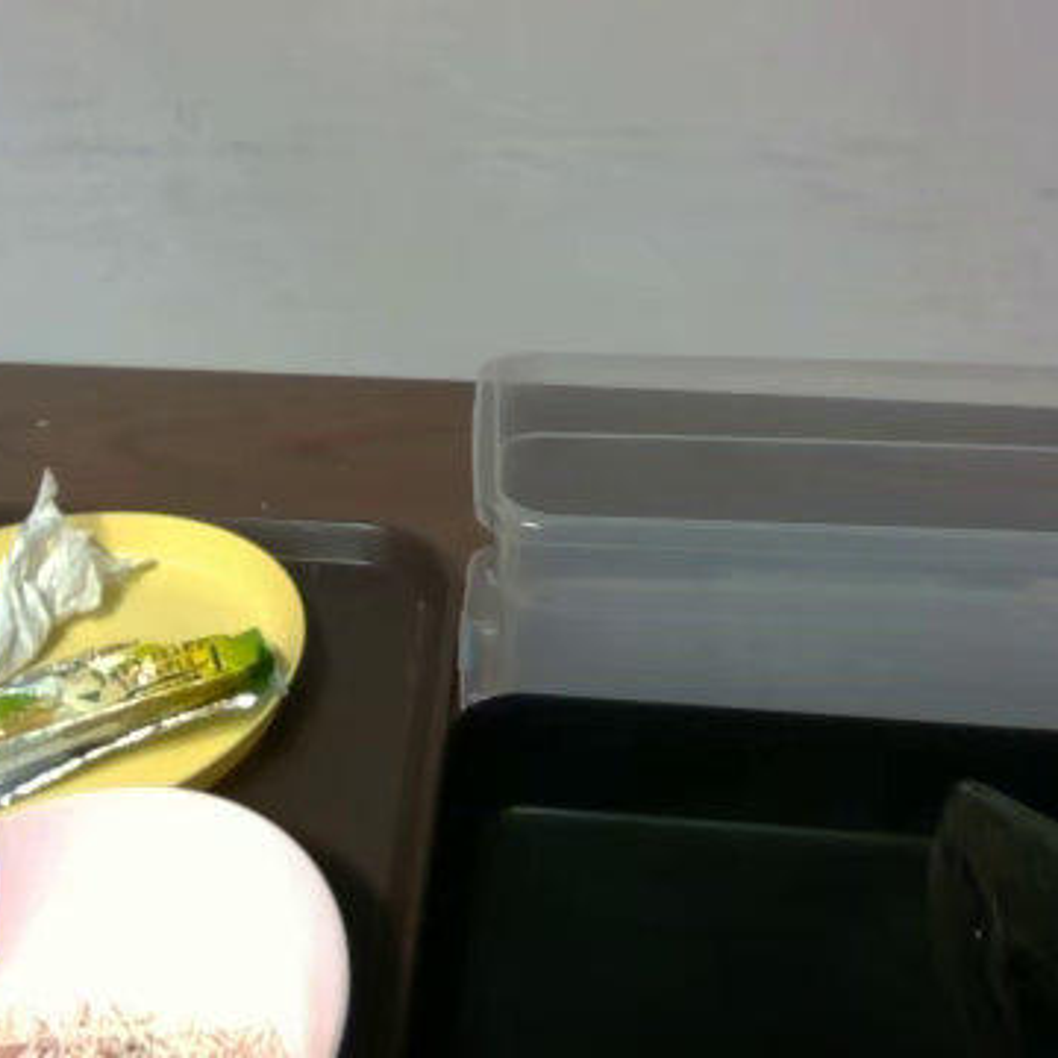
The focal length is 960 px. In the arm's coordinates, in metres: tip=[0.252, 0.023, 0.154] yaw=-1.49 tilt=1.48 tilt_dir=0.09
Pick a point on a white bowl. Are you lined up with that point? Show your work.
White bowl: at (166, 912)
Going straight down, the gripper lands: below the image
Error right in the image ≈ -0.076 m
Error up in the image ≈ 0.102 m
Image right, in the arm's axes = (cos(yaw), sin(yaw)) = (cos(-1.49), sin(-1.49)) = (0.081, -0.997)
Image up, in the arm's axes = (-sin(yaw), cos(yaw)) = (0.997, 0.081)
Move = error right × image right + error up × image up = -0.076 × (0.081, -0.997) + 0.102 × (0.997, 0.081) = (0.096, 0.084) m
Goal = tip + move = (0.252, 0.023) + (0.096, 0.084) = (0.348, 0.107) m
Length of the move = √(0.096² + 0.084²) = 0.128 m
Lined up (within 0.02 m)? 0.128 ≥ 0.02, so no
